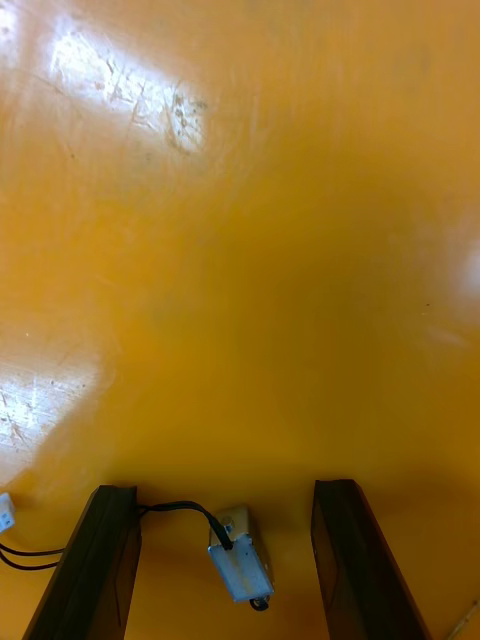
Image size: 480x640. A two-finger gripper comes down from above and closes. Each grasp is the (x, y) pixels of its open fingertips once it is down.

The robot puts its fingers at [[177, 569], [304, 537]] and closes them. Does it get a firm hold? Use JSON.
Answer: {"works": true}

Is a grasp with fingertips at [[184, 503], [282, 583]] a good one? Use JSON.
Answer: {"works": false, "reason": "slips"}

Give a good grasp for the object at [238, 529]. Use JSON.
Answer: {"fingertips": [[178, 571], [303, 533]]}

